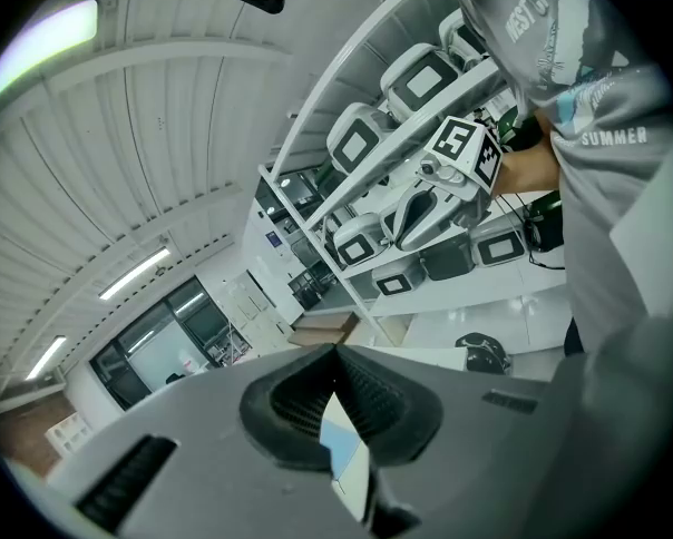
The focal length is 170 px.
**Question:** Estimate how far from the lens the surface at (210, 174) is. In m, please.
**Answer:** 1.66 m.

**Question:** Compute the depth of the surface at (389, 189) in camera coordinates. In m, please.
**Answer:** 1.25 m.

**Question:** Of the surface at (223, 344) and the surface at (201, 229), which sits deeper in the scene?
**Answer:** The surface at (223, 344).

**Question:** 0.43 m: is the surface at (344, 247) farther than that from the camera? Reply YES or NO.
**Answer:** YES.

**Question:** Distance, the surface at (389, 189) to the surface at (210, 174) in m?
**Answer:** 2.16 m.

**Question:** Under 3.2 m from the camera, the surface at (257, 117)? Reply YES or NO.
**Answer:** YES.

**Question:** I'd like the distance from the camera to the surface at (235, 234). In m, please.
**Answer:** 3.54 m.

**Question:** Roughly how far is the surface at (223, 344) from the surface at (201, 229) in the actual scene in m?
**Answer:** 2.59 m.

